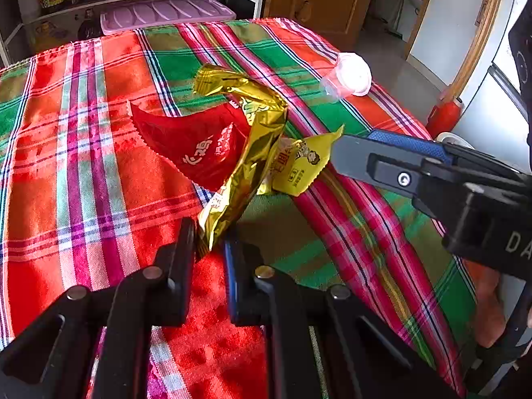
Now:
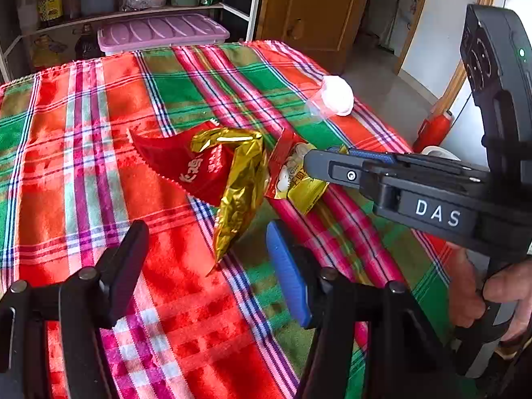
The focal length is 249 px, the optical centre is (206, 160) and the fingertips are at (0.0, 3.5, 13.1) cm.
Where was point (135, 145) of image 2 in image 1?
[137, 124]
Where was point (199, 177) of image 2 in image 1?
[204, 160]
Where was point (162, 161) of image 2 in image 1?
[167, 141]
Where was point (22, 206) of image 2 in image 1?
[12, 196]
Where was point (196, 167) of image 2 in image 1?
[204, 149]
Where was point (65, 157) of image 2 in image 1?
[58, 142]
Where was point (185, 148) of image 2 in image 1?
[194, 127]
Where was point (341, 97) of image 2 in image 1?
[358, 76]
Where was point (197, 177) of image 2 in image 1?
[202, 161]
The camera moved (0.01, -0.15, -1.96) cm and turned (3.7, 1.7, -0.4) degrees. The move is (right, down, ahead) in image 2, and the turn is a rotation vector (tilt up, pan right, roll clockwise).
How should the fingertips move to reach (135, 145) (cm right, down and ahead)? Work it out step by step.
In image 1: (137, 124)
Lens distortion: too large to triangulate
Depth ≈ 14.5 cm
Right of the camera = (x - centre x) · depth / focal length = (135 - 206) · 14.5 / 249 = -4.1 cm
Down from the camera = (y - centre y) · depth / focal length = (145 - 160) · 14.5 / 249 = -0.9 cm
Offset = (right, down, depth) - fingertips = (-4.1, -0.9, 14.5) - (0.0, 3.5, 13.1) = (-4.1, -4.4, 1.4) cm
Between the fingers? no
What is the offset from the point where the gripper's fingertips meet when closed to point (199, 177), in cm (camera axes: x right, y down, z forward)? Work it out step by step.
In image 1: (204, 160)
Lens distortion: small
Corrected for the turn = (204, 160) rotated by (-3.7, -1.7, 0.4) degrees = (197, 176)
Shift in x = 197 - 199 = -2 px, too small to triangulate
Depth ≈ 14.4 cm
Right of the camera = (x - centre x) · depth / focal length = (199 - 206) · 14.4 / 249 = -0.4 cm
Down from the camera = (y - centre y) · depth / focal length = (177 - 160) · 14.4 / 249 = 1.0 cm
Offset = (right, down, depth) - fingertips = (-0.4, 1.0, 14.4) - (0.0, 3.5, 13.1) = (-0.4, -2.5, 1.3) cm
Between the fingers? no
